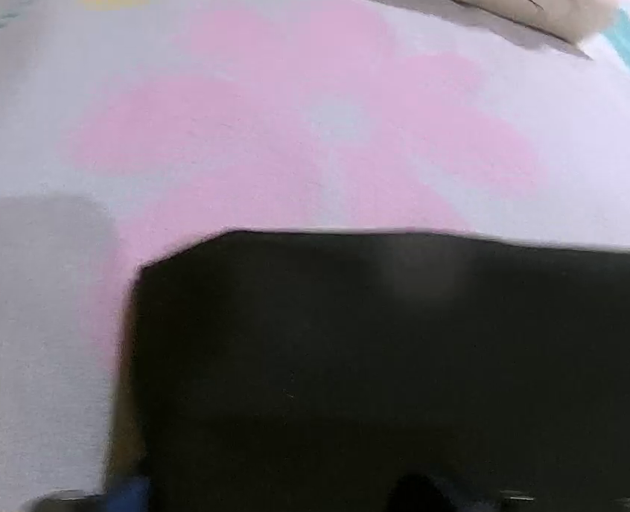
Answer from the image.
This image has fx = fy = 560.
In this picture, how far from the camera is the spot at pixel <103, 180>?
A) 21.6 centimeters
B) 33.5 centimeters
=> A) 21.6 centimeters
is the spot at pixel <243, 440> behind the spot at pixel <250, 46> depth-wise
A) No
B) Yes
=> A) No
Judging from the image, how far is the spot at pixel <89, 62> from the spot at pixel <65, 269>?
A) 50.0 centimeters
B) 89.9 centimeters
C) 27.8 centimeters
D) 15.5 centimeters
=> D) 15.5 centimeters
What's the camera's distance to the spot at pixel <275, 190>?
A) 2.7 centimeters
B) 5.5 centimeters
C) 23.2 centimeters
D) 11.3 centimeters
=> C) 23.2 centimeters
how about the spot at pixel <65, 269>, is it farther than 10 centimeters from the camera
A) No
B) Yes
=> B) Yes
